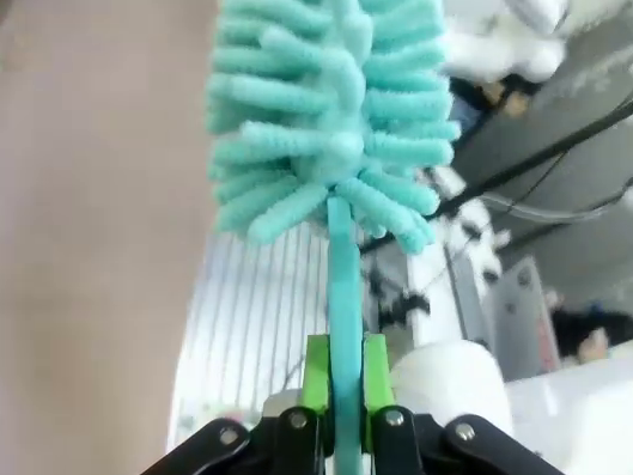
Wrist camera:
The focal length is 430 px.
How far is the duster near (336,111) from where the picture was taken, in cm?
roughly 11.8 cm
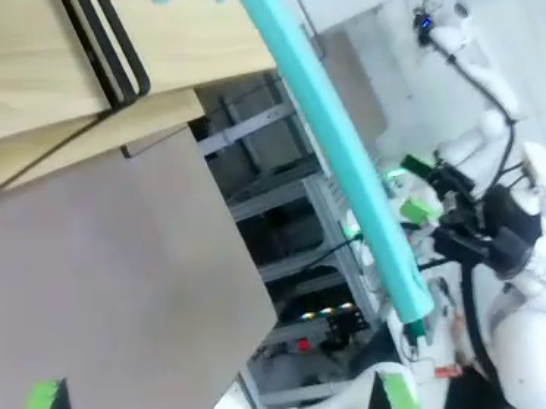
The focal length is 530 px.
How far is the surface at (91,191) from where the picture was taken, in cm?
roughly 73.3 cm
